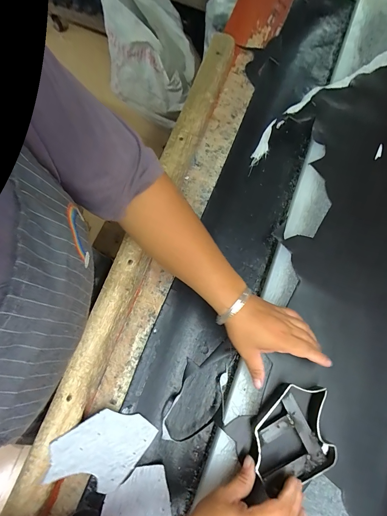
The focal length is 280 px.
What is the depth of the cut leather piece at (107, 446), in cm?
38.0
